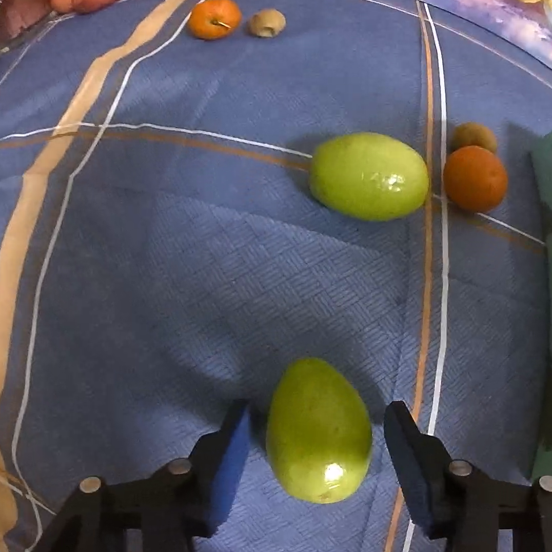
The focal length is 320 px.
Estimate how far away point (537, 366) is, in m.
0.144
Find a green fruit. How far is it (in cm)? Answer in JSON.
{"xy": [318, 431], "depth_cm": 9.4}
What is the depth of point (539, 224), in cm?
15.8
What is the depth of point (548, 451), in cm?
12.5
